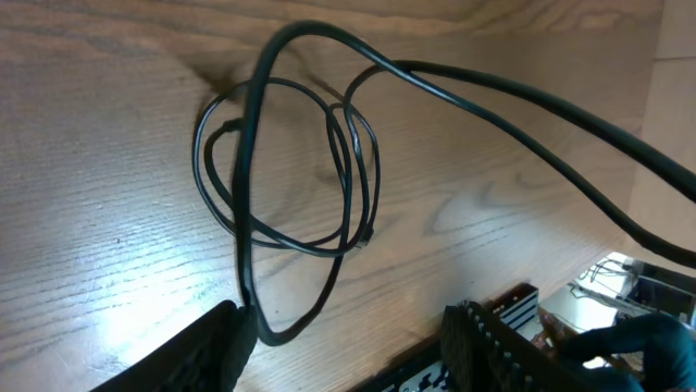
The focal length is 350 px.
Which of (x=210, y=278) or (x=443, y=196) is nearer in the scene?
(x=210, y=278)

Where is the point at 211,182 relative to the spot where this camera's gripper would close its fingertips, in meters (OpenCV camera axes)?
(-0.108, -0.045, 0.182)

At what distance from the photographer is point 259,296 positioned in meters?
0.33

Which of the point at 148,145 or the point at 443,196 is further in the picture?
the point at 443,196

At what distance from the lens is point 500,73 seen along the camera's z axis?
429 mm

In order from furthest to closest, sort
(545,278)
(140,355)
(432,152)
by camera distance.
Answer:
(545,278)
(432,152)
(140,355)

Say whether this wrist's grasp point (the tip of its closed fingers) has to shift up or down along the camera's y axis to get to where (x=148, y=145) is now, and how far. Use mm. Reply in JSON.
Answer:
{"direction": "up", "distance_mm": 70}

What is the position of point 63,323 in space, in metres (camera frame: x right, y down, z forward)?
(-0.202, 0.090, 0.246)

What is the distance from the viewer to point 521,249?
0.55 m

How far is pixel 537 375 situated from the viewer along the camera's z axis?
0.06 m

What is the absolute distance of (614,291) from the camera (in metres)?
2.62

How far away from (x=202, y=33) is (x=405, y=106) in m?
0.20

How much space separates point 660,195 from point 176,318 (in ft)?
2.84

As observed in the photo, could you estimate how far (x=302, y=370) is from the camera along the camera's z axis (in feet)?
1.23

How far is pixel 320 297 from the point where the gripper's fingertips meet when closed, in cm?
27.7

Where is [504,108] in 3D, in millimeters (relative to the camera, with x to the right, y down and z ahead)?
(195, -112, 448)

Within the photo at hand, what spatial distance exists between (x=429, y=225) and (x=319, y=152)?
0.18m

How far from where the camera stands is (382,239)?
39.0 centimetres

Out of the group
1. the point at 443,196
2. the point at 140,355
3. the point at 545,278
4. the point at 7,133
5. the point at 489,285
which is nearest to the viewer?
the point at 7,133

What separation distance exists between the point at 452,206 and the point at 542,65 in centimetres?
22.9

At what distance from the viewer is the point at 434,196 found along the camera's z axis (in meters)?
0.42

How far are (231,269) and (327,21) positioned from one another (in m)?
0.23

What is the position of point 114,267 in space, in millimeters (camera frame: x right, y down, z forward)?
(-172, 51, 255)

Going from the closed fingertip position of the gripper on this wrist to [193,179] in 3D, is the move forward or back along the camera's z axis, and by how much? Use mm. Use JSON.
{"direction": "forward", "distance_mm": 174}

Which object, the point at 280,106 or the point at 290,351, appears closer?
the point at 280,106

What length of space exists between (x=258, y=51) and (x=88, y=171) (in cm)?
14.6

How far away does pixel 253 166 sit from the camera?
0.960 feet
